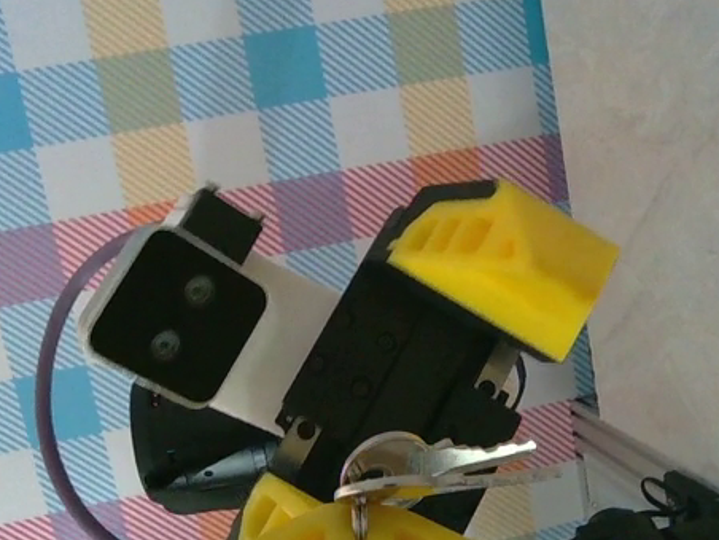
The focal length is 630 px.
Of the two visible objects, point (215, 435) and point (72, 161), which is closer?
point (215, 435)

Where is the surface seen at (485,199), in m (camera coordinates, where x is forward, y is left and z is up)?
(0.154, -0.031, 0.017)

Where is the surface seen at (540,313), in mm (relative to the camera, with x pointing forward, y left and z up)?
(140, -40, -10)

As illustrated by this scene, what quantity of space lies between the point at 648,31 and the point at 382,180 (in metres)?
0.338

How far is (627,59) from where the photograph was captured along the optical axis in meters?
0.581

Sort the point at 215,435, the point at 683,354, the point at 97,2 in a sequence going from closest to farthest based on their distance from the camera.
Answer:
the point at 215,435, the point at 683,354, the point at 97,2

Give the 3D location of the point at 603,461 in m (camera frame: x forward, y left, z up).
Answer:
(0.766, -0.303, -0.237)

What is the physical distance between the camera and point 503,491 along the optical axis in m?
0.825

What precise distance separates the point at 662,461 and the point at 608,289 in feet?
0.614

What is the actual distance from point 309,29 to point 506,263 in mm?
699

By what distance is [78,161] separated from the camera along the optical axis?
73.6 cm

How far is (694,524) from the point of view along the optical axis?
52.2cm

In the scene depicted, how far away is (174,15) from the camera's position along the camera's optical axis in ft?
2.435

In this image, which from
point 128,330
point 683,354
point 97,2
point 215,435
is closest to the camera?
point 128,330

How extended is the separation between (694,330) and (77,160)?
0.679 m

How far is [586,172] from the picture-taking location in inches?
27.12

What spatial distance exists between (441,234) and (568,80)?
23.68 inches

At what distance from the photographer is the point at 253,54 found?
0.757m

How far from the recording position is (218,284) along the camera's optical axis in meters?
0.184

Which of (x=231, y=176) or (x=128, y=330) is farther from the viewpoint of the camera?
(x=231, y=176)

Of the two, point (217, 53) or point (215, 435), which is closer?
point (215, 435)

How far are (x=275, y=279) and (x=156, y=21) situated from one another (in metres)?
0.654

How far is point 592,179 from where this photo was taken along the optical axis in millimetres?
680
